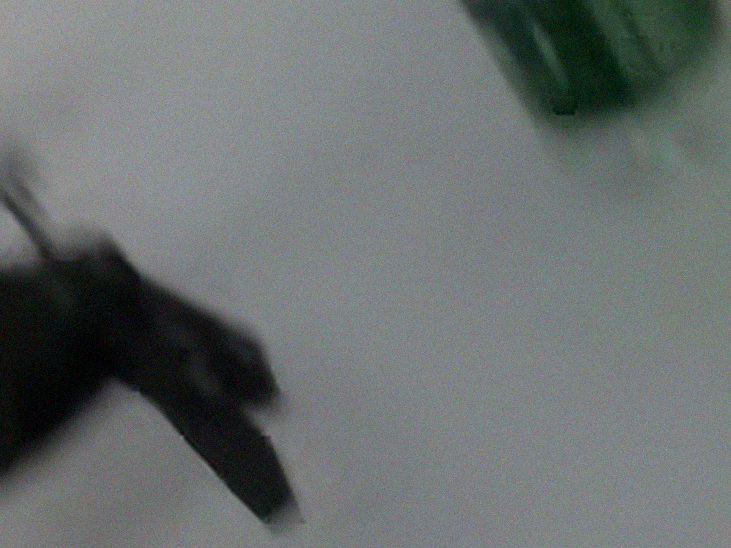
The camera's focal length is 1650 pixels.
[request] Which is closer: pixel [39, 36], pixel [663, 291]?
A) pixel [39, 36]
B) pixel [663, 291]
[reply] B)
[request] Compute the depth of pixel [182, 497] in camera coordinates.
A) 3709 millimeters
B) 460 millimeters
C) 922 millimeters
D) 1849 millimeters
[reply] B)
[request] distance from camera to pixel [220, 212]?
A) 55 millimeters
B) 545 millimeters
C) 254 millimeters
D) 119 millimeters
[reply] B)
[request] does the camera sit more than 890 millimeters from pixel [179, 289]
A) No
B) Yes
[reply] A)
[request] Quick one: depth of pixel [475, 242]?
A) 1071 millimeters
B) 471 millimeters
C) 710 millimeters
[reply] B)
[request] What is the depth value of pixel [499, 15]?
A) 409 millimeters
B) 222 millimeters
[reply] A)
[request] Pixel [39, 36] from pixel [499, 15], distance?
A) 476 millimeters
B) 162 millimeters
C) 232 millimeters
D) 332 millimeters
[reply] D)
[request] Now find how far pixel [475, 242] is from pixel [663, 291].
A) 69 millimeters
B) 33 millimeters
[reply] A)
